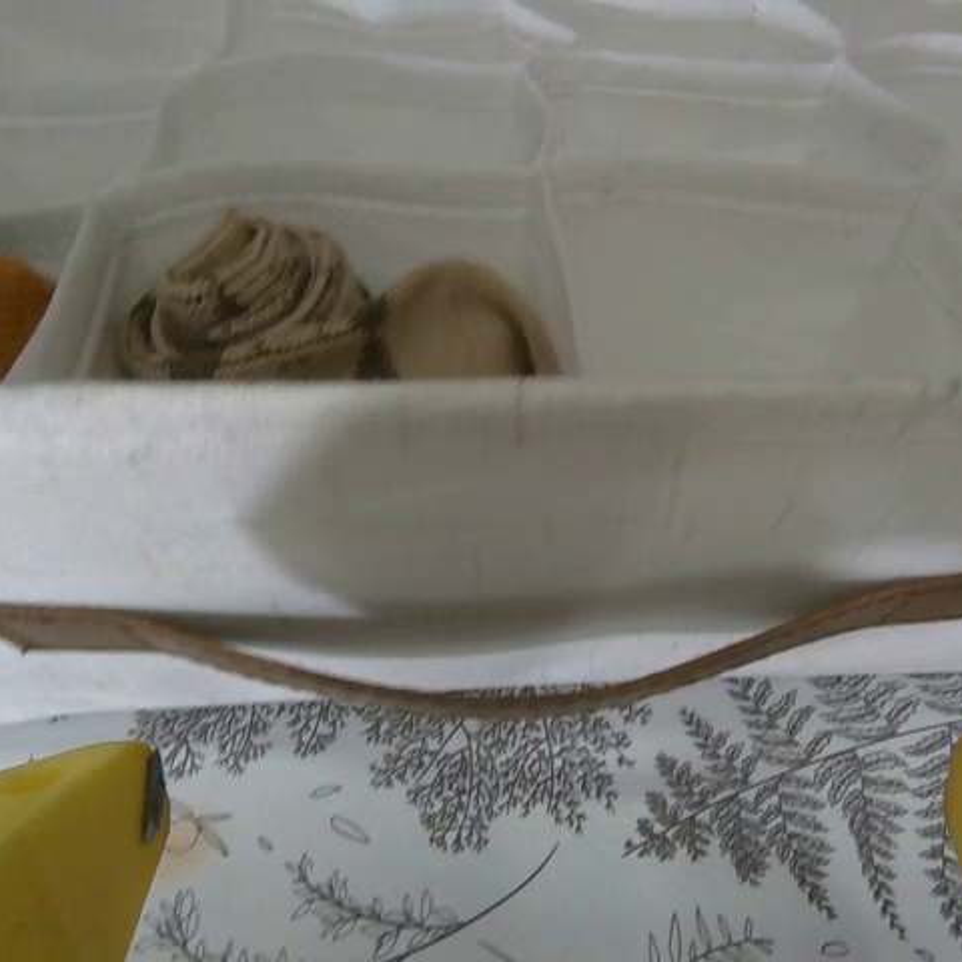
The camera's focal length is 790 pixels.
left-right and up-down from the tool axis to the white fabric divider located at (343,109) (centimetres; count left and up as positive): (4.8, 7.3)
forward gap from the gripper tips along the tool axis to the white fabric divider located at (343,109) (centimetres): 13.4
